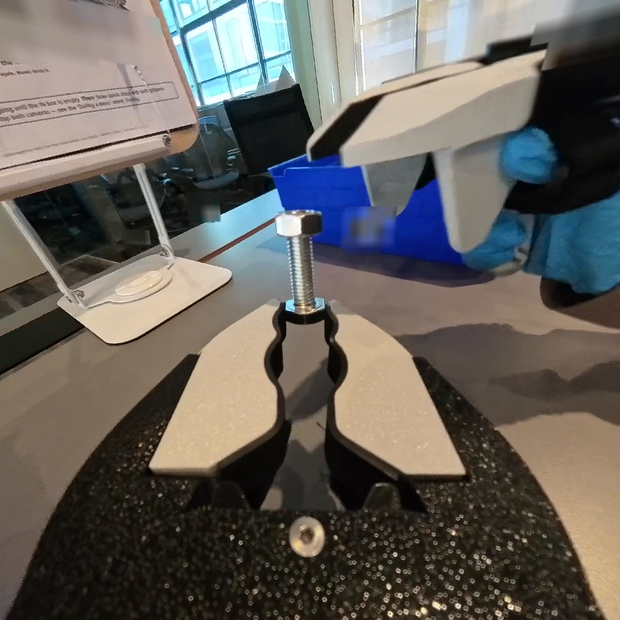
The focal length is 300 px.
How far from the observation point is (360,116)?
113 mm

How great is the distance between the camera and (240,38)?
4467mm

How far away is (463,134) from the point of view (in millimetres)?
96

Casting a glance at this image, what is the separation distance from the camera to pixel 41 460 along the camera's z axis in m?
0.202

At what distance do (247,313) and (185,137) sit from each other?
0.263 meters

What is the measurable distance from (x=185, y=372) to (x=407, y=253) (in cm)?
32.1

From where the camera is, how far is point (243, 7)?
421.7cm

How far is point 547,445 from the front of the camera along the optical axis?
0.160 meters

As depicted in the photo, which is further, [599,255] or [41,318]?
[41,318]

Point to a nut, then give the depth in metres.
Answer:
[304, 309], 0.124 metres

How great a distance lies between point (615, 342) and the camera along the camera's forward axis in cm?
21.0

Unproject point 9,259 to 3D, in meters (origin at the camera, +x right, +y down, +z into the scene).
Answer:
(-2.864, -0.471, 2.837)

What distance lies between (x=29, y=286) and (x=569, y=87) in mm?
3857

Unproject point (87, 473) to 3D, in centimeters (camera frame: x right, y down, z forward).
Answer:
(-4.6, 3.4, 5.9)

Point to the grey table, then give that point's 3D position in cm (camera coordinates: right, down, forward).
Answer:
(450, 356), at (10.3, 3.5, 22.3)

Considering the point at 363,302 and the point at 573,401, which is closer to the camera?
the point at 573,401

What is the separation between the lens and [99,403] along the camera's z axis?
240 mm

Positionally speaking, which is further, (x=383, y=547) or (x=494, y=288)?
(x=494, y=288)

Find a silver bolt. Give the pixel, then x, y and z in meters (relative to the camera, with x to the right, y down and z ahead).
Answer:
(299,262), at (-0.004, -0.017, 0.117)

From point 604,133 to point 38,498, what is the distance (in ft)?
1.078
